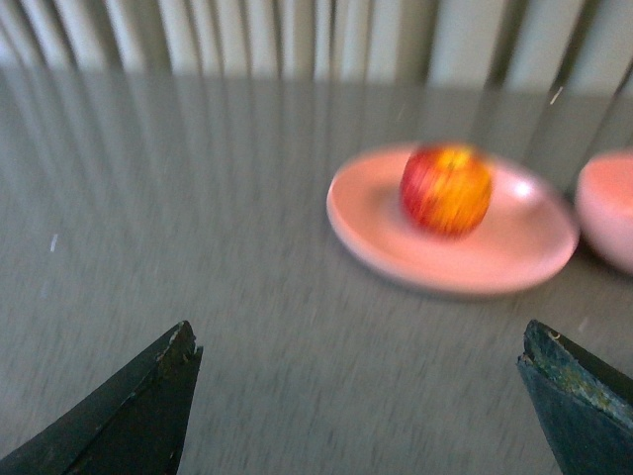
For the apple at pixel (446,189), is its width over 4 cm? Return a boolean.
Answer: true
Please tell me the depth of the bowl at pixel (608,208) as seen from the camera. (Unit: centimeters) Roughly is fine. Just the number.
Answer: 27
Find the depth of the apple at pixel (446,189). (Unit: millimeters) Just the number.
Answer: 285
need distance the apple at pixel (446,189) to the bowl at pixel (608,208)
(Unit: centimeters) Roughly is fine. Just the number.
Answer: 11
